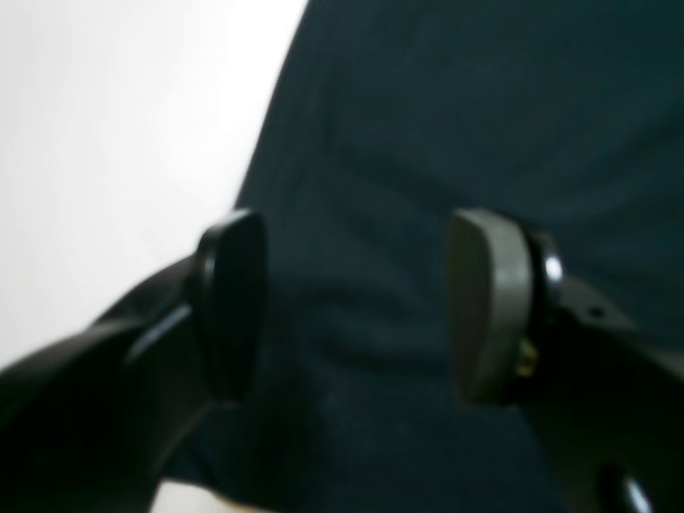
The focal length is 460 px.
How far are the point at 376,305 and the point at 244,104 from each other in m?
0.099

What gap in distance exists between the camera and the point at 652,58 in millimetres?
211

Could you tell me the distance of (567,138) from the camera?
20.9 centimetres

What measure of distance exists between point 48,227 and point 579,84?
0.234m

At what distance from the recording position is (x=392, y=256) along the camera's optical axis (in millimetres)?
198

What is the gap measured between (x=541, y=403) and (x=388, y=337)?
115 mm

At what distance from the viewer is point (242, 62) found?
18.7cm

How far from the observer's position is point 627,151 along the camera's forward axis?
0.693 ft

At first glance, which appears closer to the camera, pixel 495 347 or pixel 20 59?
pixel 495 347

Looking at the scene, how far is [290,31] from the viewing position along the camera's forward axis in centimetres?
18.9

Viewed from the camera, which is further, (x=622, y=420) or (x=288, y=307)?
(x=288, y=307)

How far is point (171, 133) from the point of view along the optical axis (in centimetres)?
18.6

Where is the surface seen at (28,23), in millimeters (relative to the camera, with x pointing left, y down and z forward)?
(116, -86, 177)

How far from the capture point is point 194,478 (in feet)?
0.630

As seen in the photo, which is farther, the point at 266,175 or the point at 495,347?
the point at 266,175

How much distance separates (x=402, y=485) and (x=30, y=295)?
17.3cm

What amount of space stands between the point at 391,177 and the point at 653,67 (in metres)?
0.138

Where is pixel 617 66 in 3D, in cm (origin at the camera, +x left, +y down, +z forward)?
(-12.8, -8.8, 21.0)

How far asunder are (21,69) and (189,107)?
61 millimetres

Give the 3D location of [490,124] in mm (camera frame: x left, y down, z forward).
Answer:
(-67, -59, 205)

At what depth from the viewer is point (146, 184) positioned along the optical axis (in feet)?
0.611
